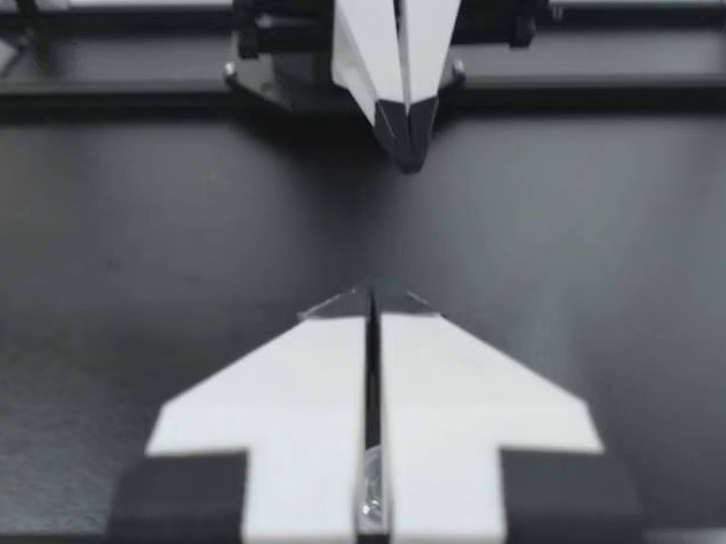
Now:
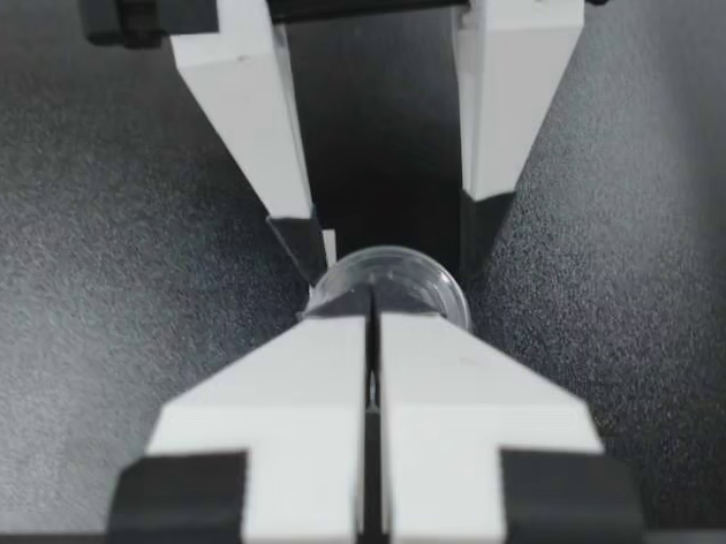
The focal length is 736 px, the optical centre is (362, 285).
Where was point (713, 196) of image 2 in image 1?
[613, 419]
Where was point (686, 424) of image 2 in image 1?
out of view
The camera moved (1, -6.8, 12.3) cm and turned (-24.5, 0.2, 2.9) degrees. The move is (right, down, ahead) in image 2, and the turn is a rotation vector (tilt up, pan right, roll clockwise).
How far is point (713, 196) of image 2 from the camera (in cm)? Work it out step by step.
Same point in image 1: (613, 419)
Lens distortion: small
Corrected for the turn = (613, 419) rotated by (24.5, -0.2, -2.9) degrees = (613, 86)
Shift in y = 86 - 196 = -110 px
Pixels from centre = 86 - 285 = -199 px
Depth = (focal length * move down - pixels from centre * move ahead) / shift = (736 * (-6.8) - (-199) * 12.3) / (-110) = (-5004.8 - (-2447.7)) / (-110) = -2557.1 / (-110) = 23.2 cm
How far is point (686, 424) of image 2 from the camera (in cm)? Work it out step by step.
Same point in image 1: out of view, so can't triangulate
Estimated depth ~ 21.1 cm
